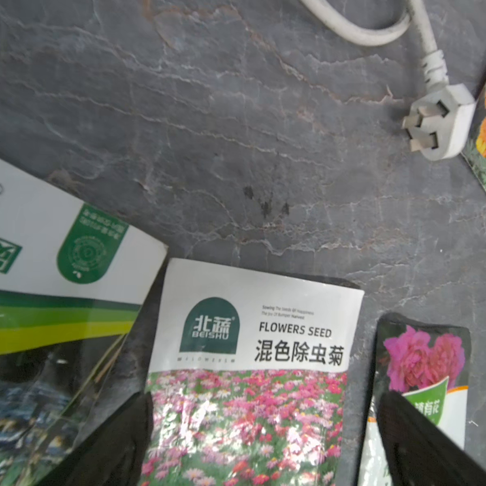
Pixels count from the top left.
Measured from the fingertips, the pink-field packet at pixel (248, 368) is 3.3 cm away.
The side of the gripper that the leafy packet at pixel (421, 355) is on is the right.
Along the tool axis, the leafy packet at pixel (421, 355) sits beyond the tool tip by 6.6 cm.
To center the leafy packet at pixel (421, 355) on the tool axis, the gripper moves 10.4 cm to the right and 5.3 cm down.
